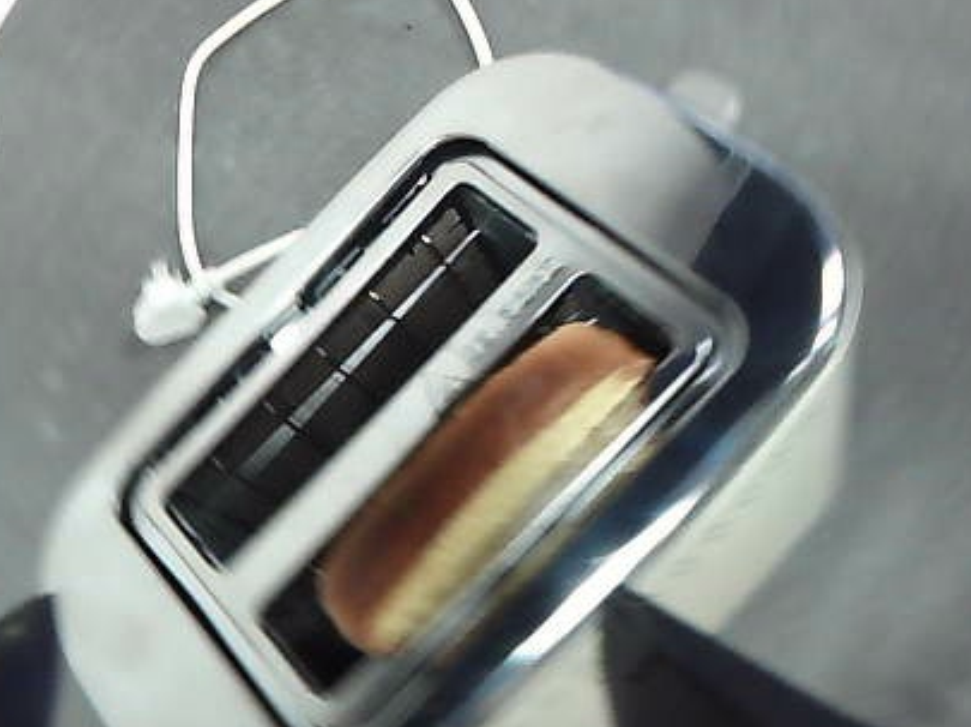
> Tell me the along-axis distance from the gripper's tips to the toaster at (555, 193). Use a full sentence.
Along the tool axis, the toaster at (555, 193) sits beyond the tool tip by 0.219 metres.
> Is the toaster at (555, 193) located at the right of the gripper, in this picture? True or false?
true
